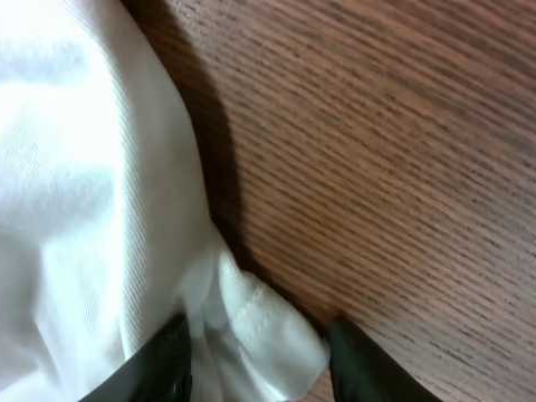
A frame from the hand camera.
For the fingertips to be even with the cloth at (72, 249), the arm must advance 1.1 cm.
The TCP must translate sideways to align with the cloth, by 5.3 cm left.
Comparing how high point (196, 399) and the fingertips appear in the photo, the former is lower.
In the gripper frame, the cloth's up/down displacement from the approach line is 1.8 cm up.
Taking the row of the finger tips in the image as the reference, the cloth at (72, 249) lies above it.
